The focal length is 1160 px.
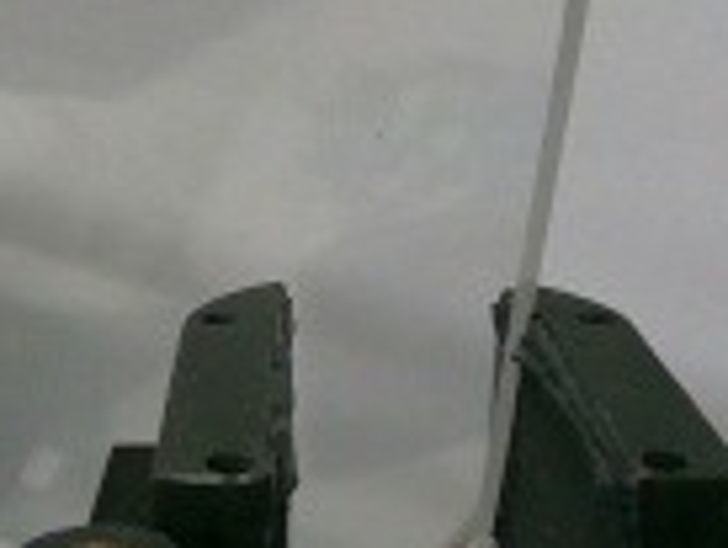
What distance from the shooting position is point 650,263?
196mm

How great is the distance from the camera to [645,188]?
208mm

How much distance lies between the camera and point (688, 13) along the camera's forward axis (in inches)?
9.38

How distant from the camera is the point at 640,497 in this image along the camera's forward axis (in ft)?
0.243
